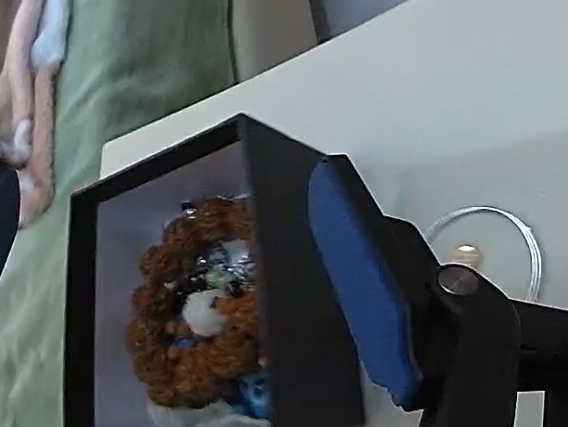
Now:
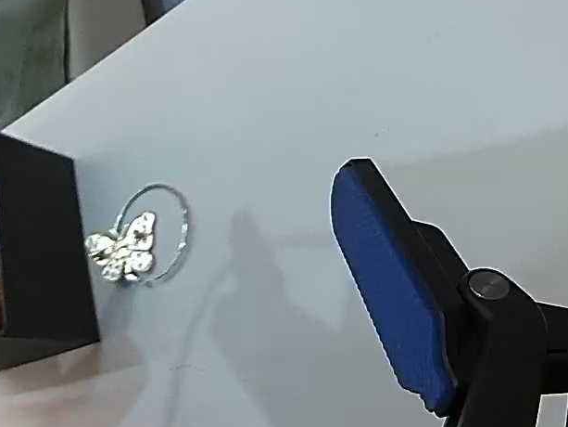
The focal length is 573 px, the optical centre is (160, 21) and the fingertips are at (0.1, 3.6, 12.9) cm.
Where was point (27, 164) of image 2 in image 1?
[278, 161]
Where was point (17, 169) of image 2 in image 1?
[269, 167]
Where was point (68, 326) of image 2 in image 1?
[328, 406]
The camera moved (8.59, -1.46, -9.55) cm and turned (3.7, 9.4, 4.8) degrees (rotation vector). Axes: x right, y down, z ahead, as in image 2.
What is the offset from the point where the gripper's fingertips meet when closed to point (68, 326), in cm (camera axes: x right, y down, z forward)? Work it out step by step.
In image 1: (328, 406)
Lens distortion: too large to triangulate
Depth ≈ 24.1 cm
Right of the camera ≈ -4.4 cm
Down from the camera ≈ 14.4 cm
Offset = (right, down, depth) - fingertips = (-4.4, 14.4, 24.1) - (0.1, 3.6, 12.9) = (-4.5, 10.8, 11.2) cm
Is that point where the fingertips would close? no
